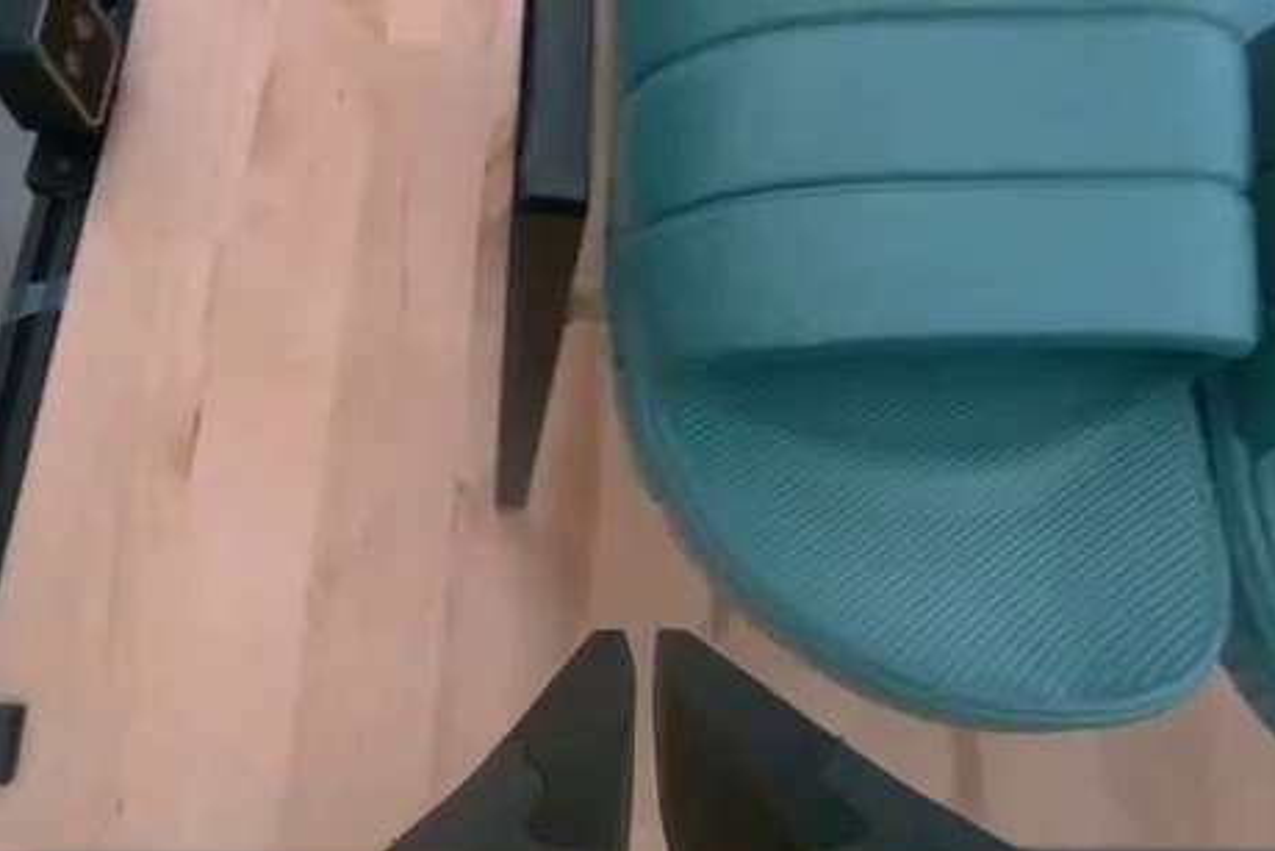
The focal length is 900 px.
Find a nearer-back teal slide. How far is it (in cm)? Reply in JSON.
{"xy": [935, 286], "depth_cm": 12.6}
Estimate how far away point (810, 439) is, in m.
0.150
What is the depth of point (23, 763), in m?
0.282
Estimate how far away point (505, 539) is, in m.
0.313
